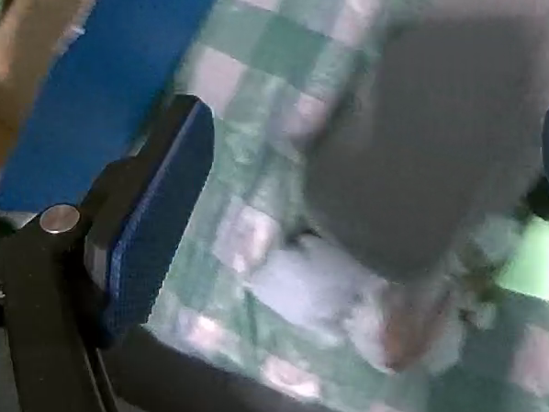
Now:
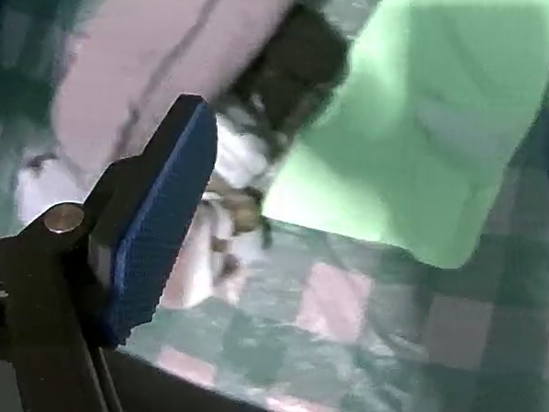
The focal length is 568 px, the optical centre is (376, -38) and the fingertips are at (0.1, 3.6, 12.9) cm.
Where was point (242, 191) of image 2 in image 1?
[493, 267]
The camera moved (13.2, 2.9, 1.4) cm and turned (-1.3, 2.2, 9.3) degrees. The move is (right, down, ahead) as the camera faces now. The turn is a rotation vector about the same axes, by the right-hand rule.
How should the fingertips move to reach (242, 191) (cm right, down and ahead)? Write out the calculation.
Same point in image 1: (493, 267)
Lens distortion: too large to triangulate
Depth by eye: about 25.8 cm
Right of the camera: about -6.6 cm
Down from the camera: about 11.3 cm
Offset = (right, down, depth) - fingertips = (-6.6, 11.3, 25.8) - (0.1, 3.6, 12.9) = (-6.7, 7.7, 12.9) cm
Between the fingers? no
